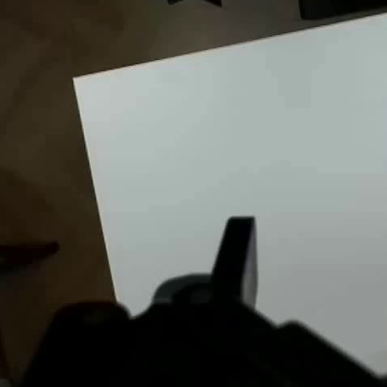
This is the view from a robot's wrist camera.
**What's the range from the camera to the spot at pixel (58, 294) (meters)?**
2.136 m

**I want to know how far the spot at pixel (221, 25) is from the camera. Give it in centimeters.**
173.9 cm

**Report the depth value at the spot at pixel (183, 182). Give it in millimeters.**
921 mm

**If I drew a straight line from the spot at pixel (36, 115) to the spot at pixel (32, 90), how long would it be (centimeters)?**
8.0 cm

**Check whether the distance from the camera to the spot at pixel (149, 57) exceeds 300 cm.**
no

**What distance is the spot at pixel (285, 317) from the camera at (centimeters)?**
88.3 cm

